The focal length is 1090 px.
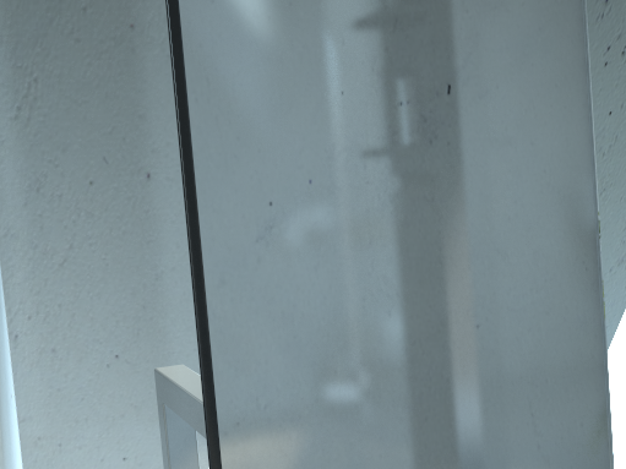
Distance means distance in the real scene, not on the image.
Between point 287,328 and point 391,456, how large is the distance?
283mm

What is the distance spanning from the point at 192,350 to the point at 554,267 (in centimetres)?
152

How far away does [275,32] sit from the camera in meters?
1.69

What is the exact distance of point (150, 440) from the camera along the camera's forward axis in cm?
53

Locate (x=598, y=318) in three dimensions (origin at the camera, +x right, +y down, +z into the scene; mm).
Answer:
(502, 149, 1905)

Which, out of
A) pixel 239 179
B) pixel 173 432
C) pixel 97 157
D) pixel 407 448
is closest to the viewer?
pixel 173 432

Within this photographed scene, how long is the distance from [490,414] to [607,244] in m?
0.36

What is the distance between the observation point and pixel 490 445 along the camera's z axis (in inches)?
72.4

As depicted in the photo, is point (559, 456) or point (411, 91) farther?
point (559, 456)

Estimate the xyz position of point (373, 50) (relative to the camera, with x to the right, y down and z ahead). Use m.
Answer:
(0.10, -0.29, 1.75)

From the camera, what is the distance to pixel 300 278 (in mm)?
1717

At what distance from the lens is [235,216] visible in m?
1.68

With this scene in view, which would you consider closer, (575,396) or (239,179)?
(239,179)

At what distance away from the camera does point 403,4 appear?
5.79 feet

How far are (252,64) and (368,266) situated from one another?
1.21ft

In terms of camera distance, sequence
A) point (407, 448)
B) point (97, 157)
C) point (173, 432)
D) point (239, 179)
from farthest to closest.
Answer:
point (407, 448) → point (239, 179) → point (97, 157) → point (173, 432)

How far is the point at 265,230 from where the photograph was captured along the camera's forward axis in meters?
1.70

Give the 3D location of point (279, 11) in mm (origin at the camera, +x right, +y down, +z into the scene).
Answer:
(-51, -345, 1693)

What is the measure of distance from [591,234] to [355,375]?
50 cm

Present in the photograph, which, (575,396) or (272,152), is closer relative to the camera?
(272,152)

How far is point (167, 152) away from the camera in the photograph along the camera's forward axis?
43 centimetres

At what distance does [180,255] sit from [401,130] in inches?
54.0

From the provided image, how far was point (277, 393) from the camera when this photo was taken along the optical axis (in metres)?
1.71
